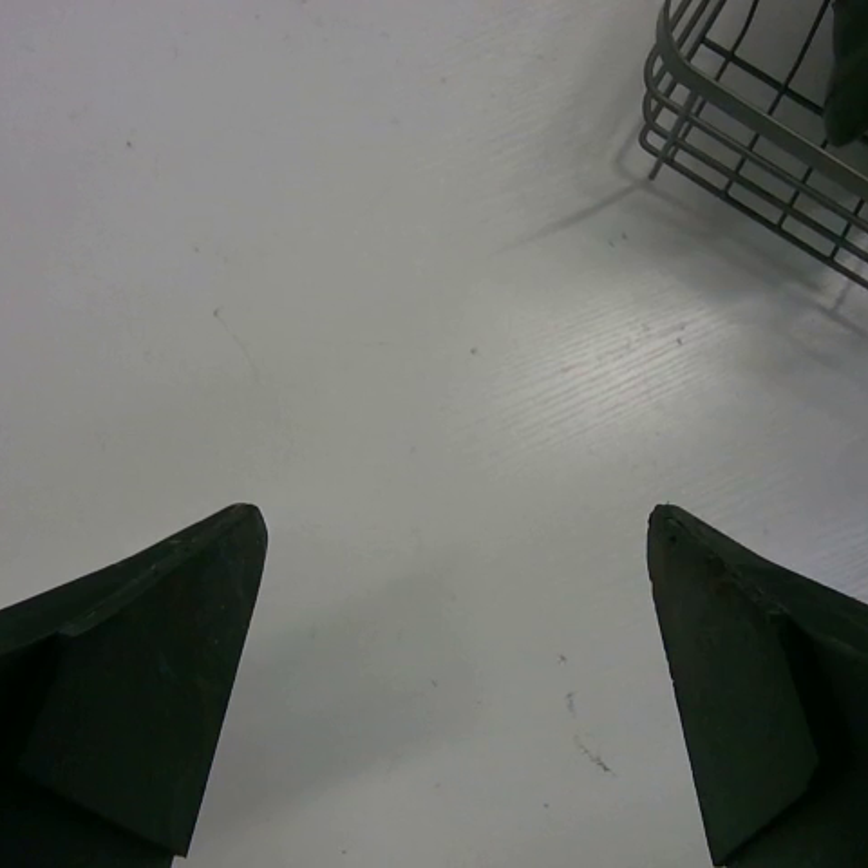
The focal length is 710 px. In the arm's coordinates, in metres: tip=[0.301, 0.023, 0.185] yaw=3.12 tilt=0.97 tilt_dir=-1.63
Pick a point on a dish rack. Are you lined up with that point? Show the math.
Dish rack: pixel (736, 73)
Going straight down, the gripper lands at: (447, 511)
Offset right in the picture ≈ 0.142 m
Offset up in the picture ≈ 0.213 m
Picture right, in the arm's axes = (cos(yaw), sin(yaw)) = (cos(3.12), sin(3.12)) = (-1.000, 0.022)
Picture up, in the arm's axes = (-sin(yaw), cos(yaw)) = (-0.022, -1.000)
Move = offset right × picture right + offset up × picture up = 0.142 × (-1.000, 0.022) + 0.213 × (-0.022, -1.000) = (-0.147, -0.210) m
Goal = tip + move = (0.301, 0.023) + (-0.147, -0.210) = (0.154, -0.187) m
Length of the move = √((-0.147)² + (-0.210)²) = 0.256 m
Lined up (within 0.02 m)? 0.256 ≥ 0.02, so no
